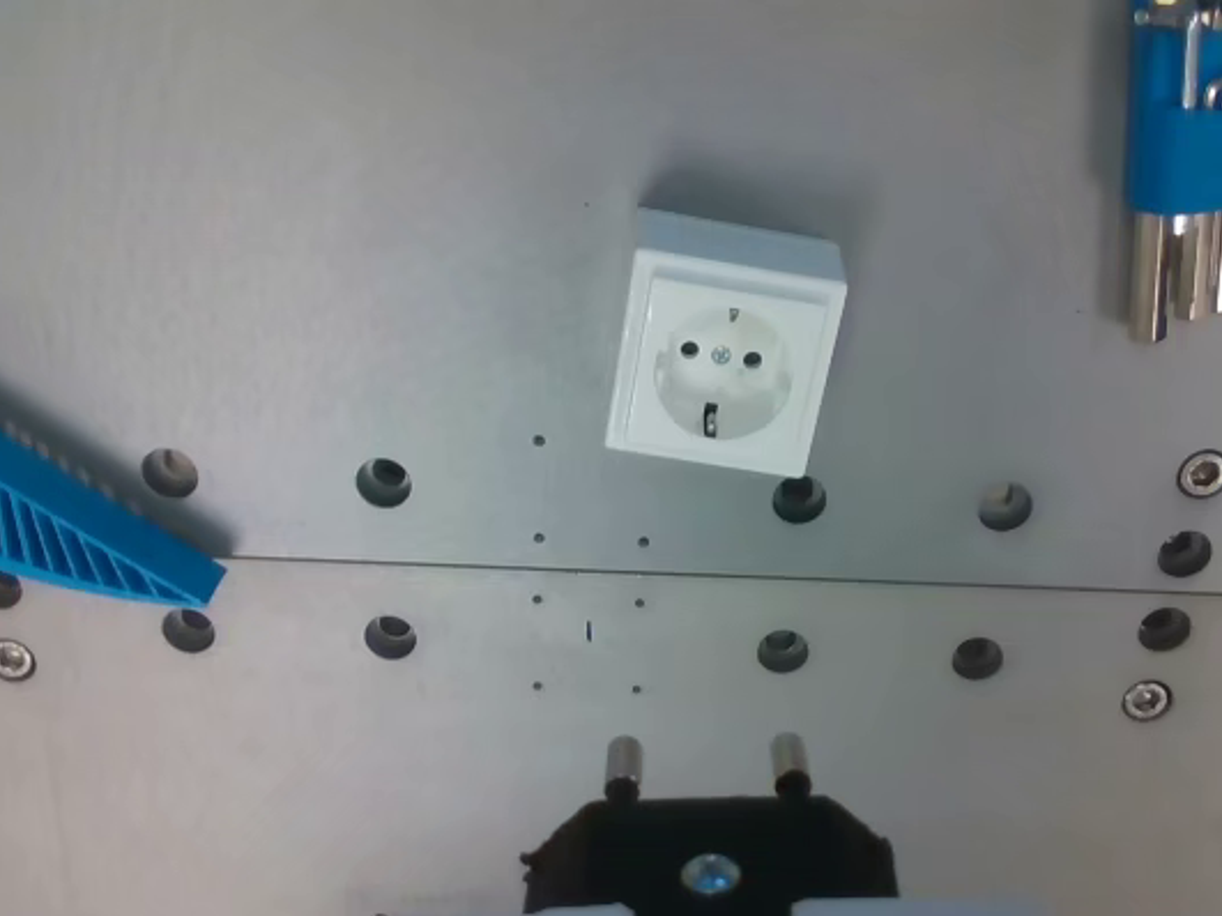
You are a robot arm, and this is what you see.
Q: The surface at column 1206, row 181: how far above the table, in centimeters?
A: 2.5 cm.
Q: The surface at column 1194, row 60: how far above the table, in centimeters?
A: 2.4 cm.
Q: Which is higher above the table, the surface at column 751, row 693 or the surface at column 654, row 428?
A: The surface at column 654, row 428.
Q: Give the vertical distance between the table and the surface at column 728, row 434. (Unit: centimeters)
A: 4.9 cm.
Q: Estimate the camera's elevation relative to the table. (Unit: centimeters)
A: 43.1 cm.
